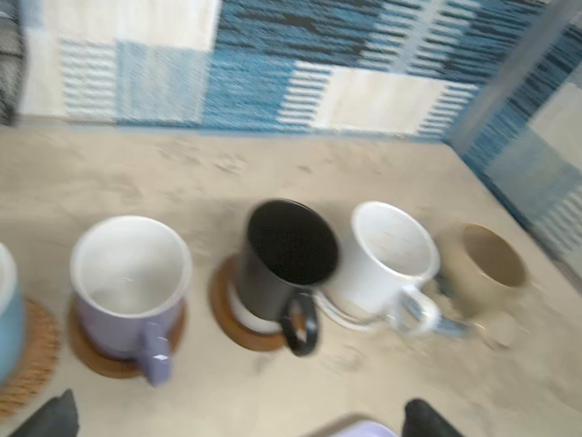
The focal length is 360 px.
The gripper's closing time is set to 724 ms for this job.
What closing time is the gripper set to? 724 ms
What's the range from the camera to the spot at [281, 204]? The depth is 0.344 m.
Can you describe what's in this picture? Several mugs in different colours stand in a row on a pale surface, some on coasters, with a blue and white patterned backdrop behind them.
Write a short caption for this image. A row of colourful mugs lined up on a light tabletop.
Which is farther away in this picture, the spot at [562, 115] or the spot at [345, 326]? The spot at [562, 115] is the more distant one.
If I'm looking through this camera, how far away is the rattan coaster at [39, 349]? Maybe 0.276 m.
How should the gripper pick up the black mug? By its handle or rim, gently.
